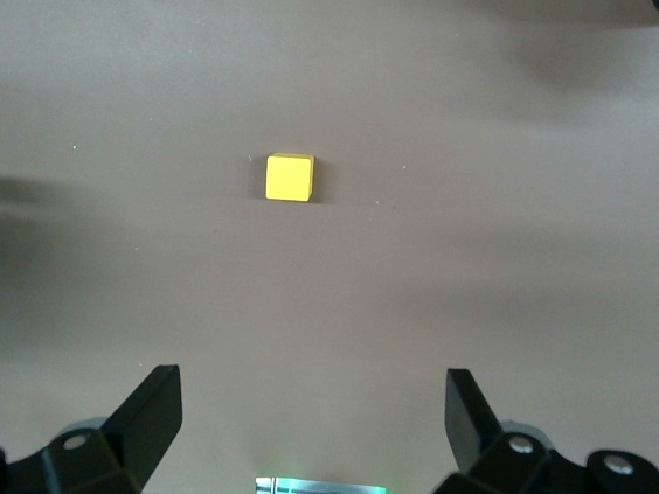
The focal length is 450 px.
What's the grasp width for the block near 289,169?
2.1 inches
